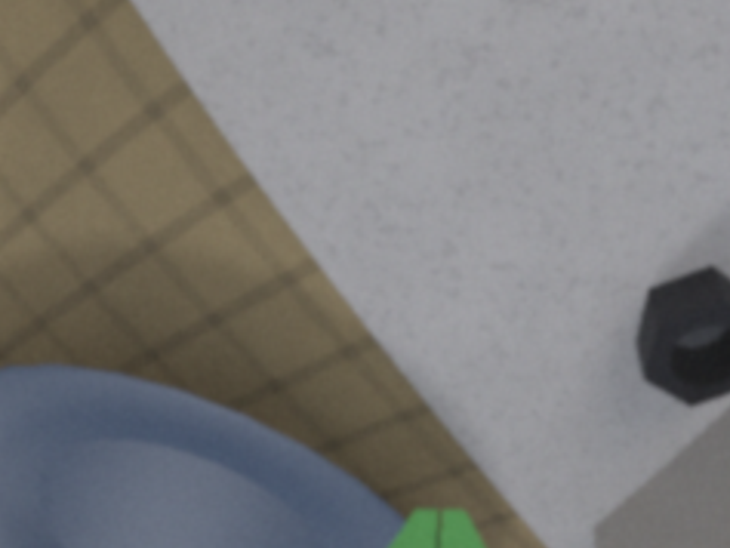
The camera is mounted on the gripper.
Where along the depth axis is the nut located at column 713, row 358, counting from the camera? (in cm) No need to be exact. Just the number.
19
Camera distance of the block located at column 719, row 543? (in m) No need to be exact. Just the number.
0.18
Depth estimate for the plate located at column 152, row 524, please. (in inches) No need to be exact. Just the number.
11
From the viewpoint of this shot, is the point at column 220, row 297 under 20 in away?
yes
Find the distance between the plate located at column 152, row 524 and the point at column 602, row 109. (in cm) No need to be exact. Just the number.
23
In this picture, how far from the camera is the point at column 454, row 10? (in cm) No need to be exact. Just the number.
16
